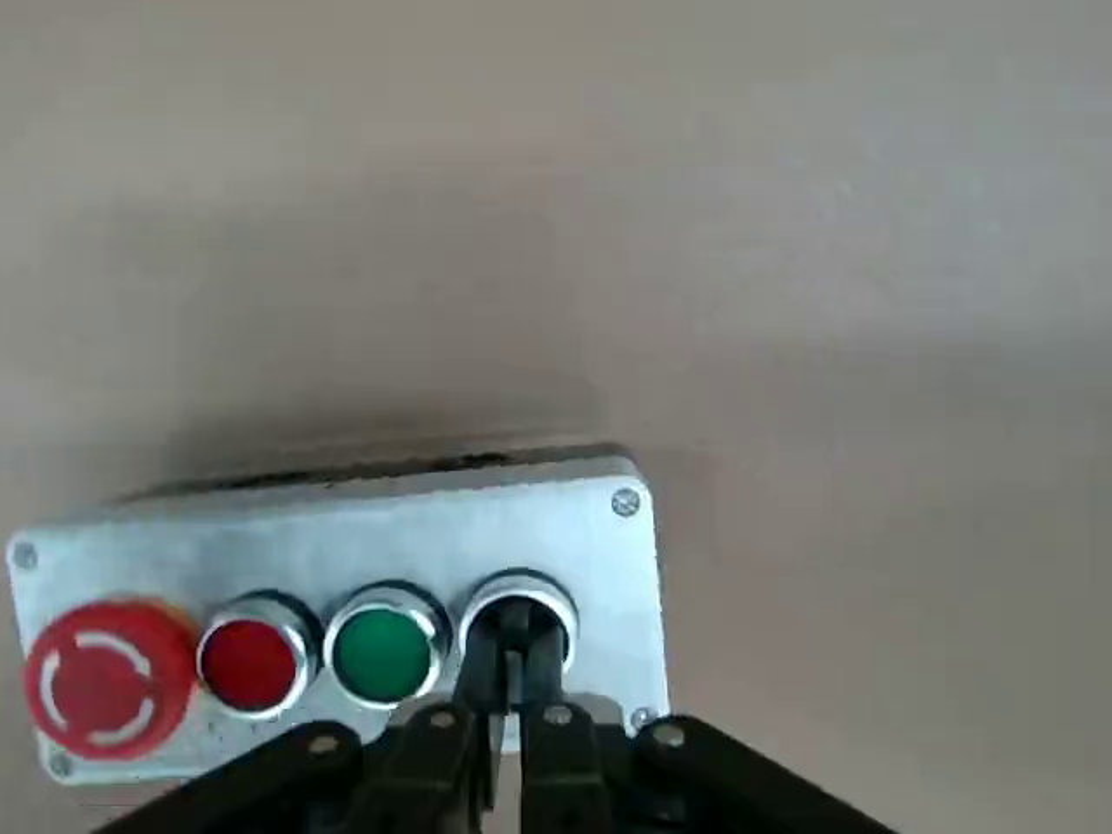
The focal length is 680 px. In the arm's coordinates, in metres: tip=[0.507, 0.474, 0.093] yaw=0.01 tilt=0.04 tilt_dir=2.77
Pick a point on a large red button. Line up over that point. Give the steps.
Large red button: at (113, 680)
Spot straight below the gripper: (544, 552)
Error right in the picture ≈ -0.095 m
Error up in the picture ≈ -0.005 m
Picture right, in the arm's axes = (cos(yaw), sin(yaw)) = (cos(0.01), sin(0.01)) = (1.000, 0.010)
Picture up, in the arm's axes = (-sin(yaw), cos(yaw)) = (-0.010, 1.000)
Move = error right × picture right + error up × picture up = -0.095 × (1.000, 0.010) + (-0.005) × (-0.010, 1.000) = (-0.095, -0.006) m
Target = tip + move = (0.507, 0.474) + (-0.095, -0.006) = (0.412, 0.468) m
Distance to move = √((-0.095)² + (-0.006)²) = 0.095 m
Lined up already (within 0.02 m)? 0.095 ≥ 0.02, so no
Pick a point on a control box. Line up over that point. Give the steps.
Control box: at (419, 537)
Spot straight below the gripper: (544, 552)
Error right in the picture ≈ -0.027 m
Error up in the picture ≈ 0.024 m
Picture right, in the arm's axes = (cos(yaw), sin(yaw)) = (cos(0.01), sin(0.01)) = (1.000, 0.010)
Picture up, in the arm's axes = (-sin(yaw), cos(yaw)) = (-0.010, 1.000)
Move = error right × picture right + error up × picture up = -0.027 × (1.000, 0.010) + 0.024 × (-0.010, 1.000) = (-0.027, 0.024) m
Target = tip + move = (0.507, 0.474) + (-0.027, 0.024) = (0.480, 0.498) m
Distance to move = √((-0.027)² + 0.024²) = 0.036 m
Lined up already (within 0.02 m)? 0.036 ≥ 0.02, so no
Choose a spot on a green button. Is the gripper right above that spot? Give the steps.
Green button: at (384, 654)
Spot straight below the gripper: (544, 552)
Error right in the picture ≈ -0.033 m
Error up in the picture ≈ -0.002 m
Picture right, in the arm's axes = (cos(yaw), sin(yaw)) = (cos(0.01), sin(0.01)) = (1.000, 0.010)
Picture up, in the arm's axes = (-sin(yaw), cos(yaw)) = (-0.010, 1.000)
Move = error right × picture right + error up × picture up = -0.033 × (1.000, 0.010) + (-0.002) × (-0.010, 1.000) = (-0.033, -0.002) m
Target = tip + move = (0.507, 0.474) + (-0.033, -0.002) = (0.474, 0.472) m
Distance to move = √((-0.033)² + (-0.002)²) = 0.033 m
Lined up (within 0.02 m)? 0.033 ≥ 0.02, so no
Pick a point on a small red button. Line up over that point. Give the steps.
Small red button: at (258, 664)
Spot straight below the gripper: (544, 552)
Error right in the picture ≈ -0.064 m
Error up in the picture ≈ -0.004 m
Picture right, in the arm's axes = (cos(yaw), sin(yaw)) = (cos(0.01), sin(0.01)) = (1.000, 0.010)
Picture up, in the arm's axes = (-sin(yaw), cos(yaw)) = (-0.010, 1.000)
Move = error right × picture right + error up × picture up = -0.064 × (1.000, 0.010) + (-0.004) × (-0.010, 1.000) = (-0.064, -0.005) m
Target = tip + move = (0.507, 0.474) + (-0.064, -0.005) = (0.443, 0.469) m
Distance to move = √((-0.064)² + (-0.005)²) = 0.064 m
Lined up already (within 0.02 m)? 0.064 ≥ 0.02, so no
